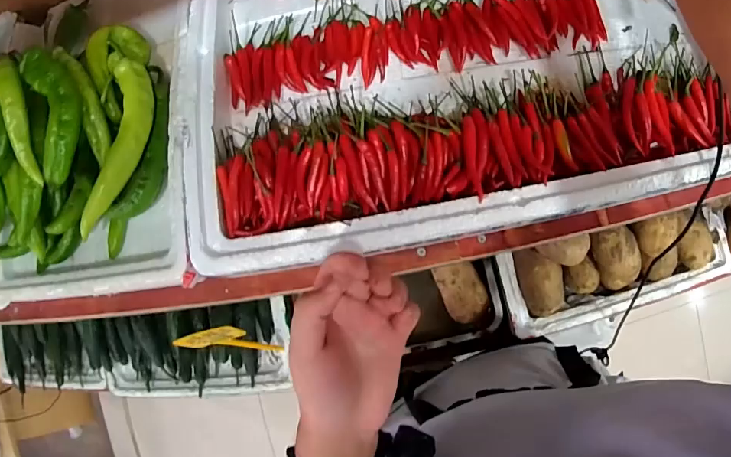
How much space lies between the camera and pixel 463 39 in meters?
0.444

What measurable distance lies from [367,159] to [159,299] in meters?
0.275

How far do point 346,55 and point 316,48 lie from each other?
0.034 m

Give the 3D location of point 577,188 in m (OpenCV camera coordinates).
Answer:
(0.180, -0.032, 0.371)

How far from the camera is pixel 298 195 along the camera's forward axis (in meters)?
0.419

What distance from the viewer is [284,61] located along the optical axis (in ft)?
1.519

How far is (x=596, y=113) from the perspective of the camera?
391 mm

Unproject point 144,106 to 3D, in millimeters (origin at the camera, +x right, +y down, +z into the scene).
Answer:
(-236, -115, 441)

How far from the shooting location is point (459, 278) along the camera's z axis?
0.758 meters

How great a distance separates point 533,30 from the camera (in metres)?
0.425

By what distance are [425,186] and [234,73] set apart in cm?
24.1

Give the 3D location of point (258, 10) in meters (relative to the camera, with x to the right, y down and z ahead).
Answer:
(-0.135, -0.244, 0.497)

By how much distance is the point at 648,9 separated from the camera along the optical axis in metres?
0.428

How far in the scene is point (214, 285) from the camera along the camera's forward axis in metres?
0.472

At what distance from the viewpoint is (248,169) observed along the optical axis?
0.416 metres
